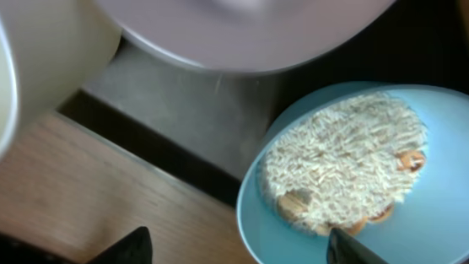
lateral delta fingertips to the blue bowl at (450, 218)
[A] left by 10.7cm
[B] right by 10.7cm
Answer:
B
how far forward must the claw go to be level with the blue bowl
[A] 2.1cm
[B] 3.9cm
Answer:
B
